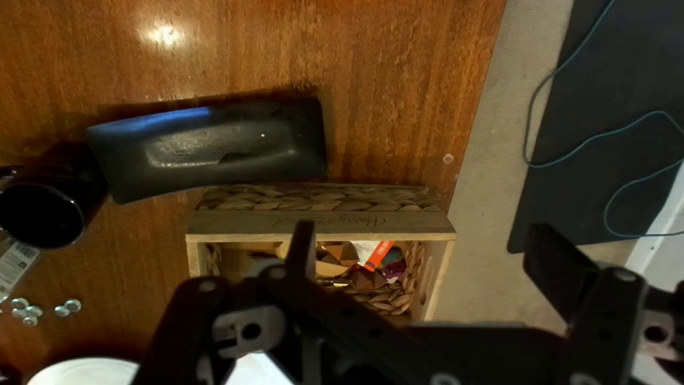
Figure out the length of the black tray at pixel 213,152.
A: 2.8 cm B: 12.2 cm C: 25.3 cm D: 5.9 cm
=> C
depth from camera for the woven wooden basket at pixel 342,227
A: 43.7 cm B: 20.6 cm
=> A
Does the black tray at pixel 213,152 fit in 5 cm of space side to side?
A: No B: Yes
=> A
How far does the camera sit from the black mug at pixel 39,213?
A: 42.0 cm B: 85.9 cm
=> A
